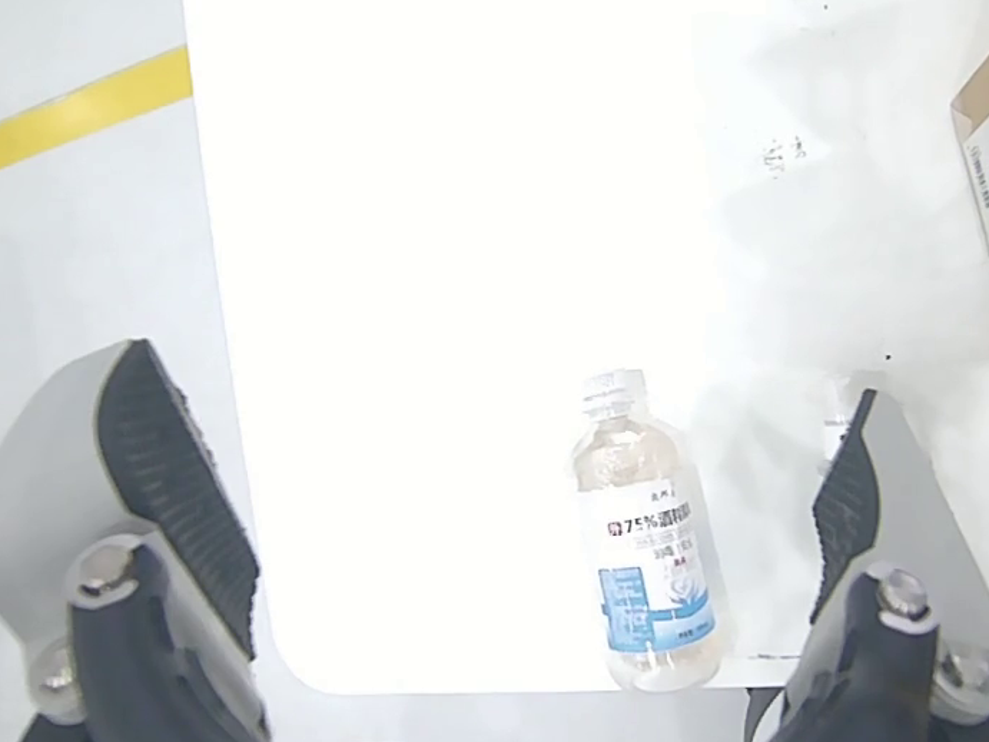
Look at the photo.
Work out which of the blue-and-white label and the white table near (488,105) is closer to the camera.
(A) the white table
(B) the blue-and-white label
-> B
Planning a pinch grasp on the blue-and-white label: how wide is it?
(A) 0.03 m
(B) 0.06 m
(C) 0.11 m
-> B
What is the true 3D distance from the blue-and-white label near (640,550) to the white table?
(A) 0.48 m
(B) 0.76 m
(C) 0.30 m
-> C
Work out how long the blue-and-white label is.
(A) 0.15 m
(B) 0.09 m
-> B
